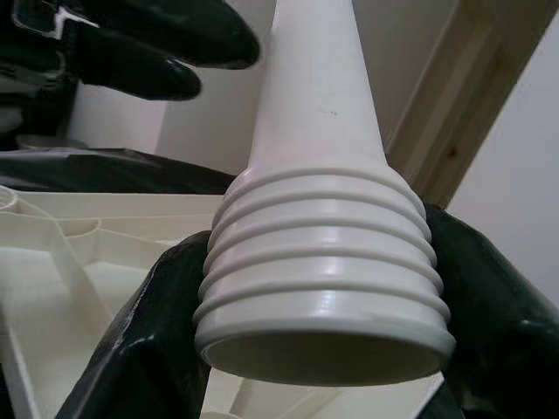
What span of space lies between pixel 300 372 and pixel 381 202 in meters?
0.041

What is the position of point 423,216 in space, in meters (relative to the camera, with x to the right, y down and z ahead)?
(0.031, 0.003, 0.075)

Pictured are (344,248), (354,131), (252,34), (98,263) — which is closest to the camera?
(344,248)

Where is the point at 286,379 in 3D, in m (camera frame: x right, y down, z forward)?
(0.001, 0.038, 0.076)

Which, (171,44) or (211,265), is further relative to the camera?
(171,44)

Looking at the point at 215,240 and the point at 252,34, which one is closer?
the point at 215,240

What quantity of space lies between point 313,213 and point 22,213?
0.986ft

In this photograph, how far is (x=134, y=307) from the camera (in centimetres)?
6.3

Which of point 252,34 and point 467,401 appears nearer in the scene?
point 467,401

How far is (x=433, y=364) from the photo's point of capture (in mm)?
66

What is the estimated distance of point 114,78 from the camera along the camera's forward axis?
0.168m

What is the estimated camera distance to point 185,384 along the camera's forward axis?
0.060m

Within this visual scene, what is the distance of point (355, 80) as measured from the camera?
3.74 inches

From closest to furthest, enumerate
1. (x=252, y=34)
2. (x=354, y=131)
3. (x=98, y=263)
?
(x=354, y=131) < (x=252, y=34) < (x=98, y=263)

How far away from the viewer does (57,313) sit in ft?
0.684

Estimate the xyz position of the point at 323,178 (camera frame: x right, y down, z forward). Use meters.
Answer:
(0.008, -0.005, 0.065)

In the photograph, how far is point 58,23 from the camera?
115mm

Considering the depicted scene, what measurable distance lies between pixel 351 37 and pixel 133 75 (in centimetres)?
11.4

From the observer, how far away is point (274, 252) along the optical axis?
0.059 meters

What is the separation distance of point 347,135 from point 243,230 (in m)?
0.034

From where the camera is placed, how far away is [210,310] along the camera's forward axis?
0.200 feet

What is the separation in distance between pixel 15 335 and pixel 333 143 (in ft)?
0.643
